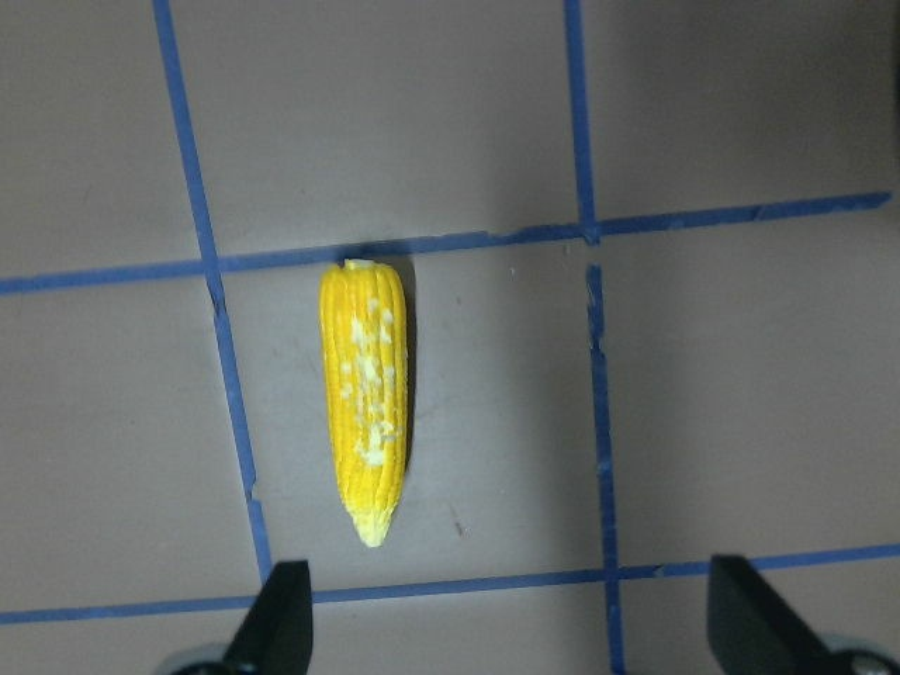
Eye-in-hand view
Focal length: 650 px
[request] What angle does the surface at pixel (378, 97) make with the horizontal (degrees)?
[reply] 0
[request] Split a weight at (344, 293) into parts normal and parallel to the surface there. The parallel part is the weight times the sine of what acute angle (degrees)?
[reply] 19
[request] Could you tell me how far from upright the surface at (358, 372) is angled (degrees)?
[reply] 88
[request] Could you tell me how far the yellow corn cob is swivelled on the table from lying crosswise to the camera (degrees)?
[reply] 90
